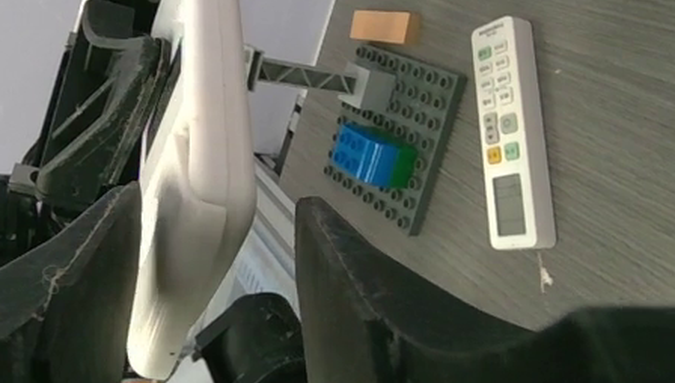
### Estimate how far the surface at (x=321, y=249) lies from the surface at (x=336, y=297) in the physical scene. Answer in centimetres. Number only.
1.4

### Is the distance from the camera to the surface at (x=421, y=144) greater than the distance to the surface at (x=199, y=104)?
yes

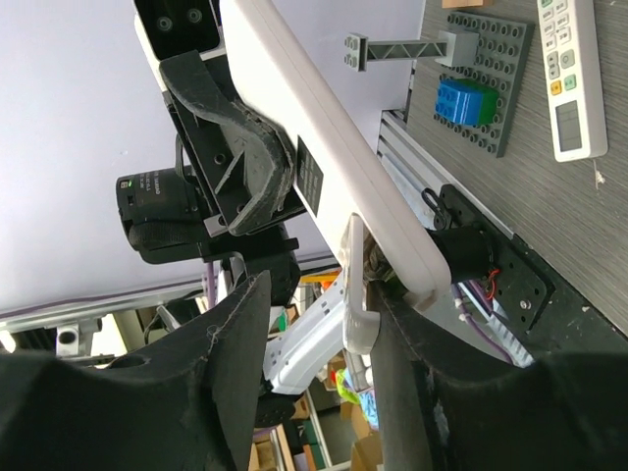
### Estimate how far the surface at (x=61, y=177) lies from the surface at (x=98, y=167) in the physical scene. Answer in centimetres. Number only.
5.4

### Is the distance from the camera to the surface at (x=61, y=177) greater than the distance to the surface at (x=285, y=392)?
yes

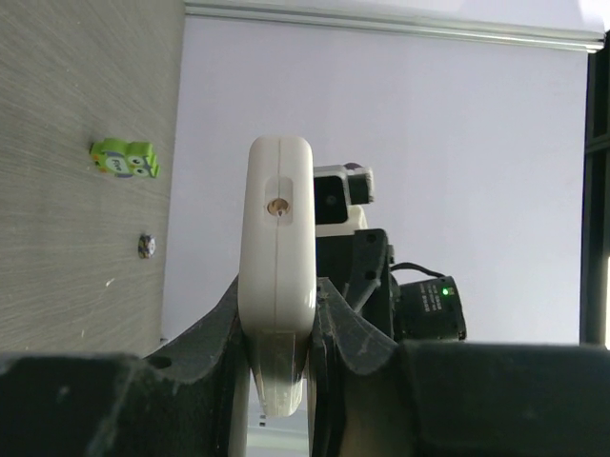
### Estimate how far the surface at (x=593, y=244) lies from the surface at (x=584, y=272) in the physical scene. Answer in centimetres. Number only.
18.6

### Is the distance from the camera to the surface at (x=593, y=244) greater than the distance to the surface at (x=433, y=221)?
yes

